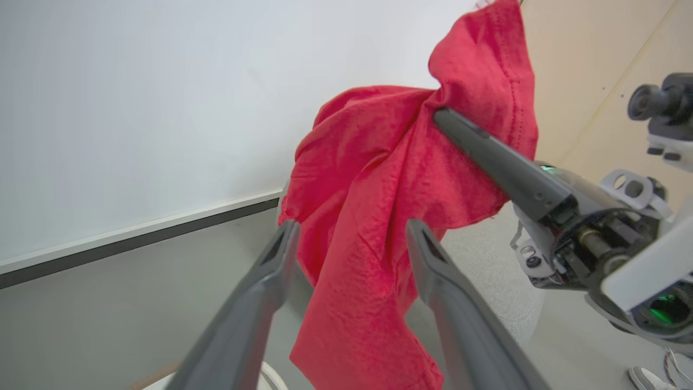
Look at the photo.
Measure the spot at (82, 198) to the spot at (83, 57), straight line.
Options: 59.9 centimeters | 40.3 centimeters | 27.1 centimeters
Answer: 27.1 centimeters
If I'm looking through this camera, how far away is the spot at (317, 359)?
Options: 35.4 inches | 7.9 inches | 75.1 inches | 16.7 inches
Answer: 7.9 inches
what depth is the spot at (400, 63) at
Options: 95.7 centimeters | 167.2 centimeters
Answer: 95.7 centimeters
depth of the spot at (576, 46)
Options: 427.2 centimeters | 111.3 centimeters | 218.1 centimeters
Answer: 111.3 centimeters
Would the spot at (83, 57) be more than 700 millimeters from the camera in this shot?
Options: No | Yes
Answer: No
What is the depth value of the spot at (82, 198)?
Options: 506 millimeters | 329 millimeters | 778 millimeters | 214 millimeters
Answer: 506 millimeters
